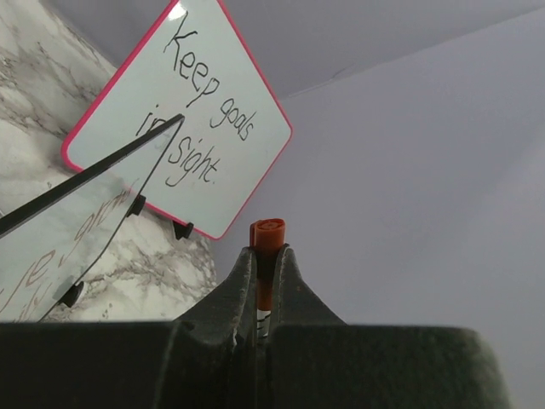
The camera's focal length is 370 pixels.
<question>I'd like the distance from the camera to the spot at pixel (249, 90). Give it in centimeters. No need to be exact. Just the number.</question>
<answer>65</answer>
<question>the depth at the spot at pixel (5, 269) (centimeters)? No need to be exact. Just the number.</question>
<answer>17</answer>
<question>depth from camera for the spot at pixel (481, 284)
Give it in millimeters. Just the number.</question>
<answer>717</answer>
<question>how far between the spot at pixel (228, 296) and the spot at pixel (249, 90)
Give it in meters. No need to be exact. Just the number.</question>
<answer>0.60</answer>
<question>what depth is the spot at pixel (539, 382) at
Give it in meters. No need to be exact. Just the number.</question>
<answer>0.65</answer>
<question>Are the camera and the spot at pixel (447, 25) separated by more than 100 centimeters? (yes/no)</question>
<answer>no</answer>
